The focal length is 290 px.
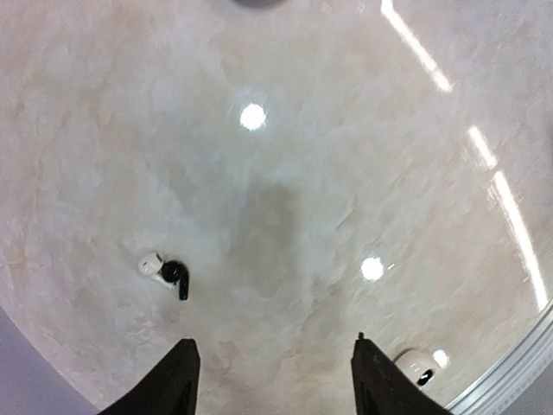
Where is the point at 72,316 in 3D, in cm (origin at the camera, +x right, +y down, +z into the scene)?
(-17.5, 9.8, 20.0)

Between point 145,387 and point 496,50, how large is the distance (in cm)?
32.0

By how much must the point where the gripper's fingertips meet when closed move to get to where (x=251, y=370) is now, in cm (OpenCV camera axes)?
(-1.9, 8.3, 12.1)

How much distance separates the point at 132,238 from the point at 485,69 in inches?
12.30

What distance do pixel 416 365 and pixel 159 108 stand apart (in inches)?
11.05

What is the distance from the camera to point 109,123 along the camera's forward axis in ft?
0.593

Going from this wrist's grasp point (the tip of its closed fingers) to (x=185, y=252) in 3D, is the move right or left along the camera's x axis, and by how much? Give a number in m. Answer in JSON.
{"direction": "left", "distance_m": 0.062}

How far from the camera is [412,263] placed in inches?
8.15

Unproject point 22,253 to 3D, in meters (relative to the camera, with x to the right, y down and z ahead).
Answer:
(-0.222, 0.044, 0.190)

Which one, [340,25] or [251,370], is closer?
[340,25]

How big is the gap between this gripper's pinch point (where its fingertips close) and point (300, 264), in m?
0.111

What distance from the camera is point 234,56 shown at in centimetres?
17.9

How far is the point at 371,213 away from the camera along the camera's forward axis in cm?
19.9

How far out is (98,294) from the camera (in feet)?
0.651

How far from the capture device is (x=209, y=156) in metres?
0.188

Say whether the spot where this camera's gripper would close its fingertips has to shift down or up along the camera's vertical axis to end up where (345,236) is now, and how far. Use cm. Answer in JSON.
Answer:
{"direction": "up", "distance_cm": 3.0}

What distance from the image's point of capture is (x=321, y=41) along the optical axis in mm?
180

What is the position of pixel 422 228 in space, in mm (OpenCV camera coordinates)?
(112, 19, 203)

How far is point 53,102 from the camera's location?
0.175m

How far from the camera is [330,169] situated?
19.3 cm

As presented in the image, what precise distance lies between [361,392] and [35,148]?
0.263m

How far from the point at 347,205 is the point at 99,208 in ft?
0.583

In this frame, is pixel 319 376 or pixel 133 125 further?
pixel 319 376

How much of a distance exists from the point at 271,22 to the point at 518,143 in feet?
0.767
